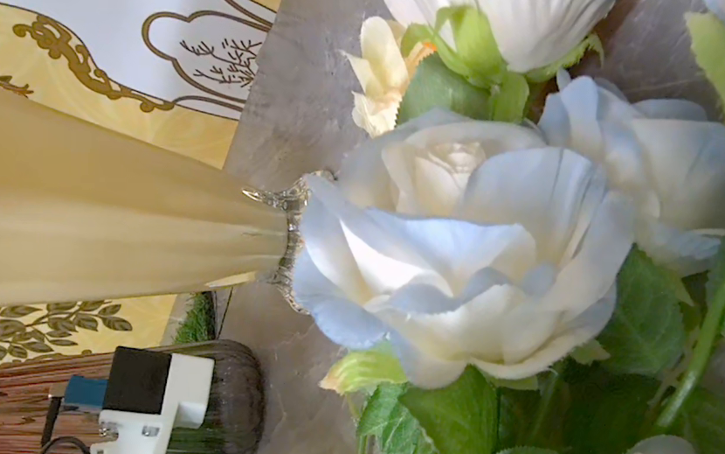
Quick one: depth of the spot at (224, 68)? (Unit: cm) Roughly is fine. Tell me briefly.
Maybe 64 centimeters.

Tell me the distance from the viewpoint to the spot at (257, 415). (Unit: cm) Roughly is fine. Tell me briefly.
48 centimeters, roughly.

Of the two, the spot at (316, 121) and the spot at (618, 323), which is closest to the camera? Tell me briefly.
The spot at (618, 323) is closer to the camera.

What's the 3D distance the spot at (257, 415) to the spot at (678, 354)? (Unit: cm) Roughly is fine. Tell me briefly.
The distance is about 39 centimeters.

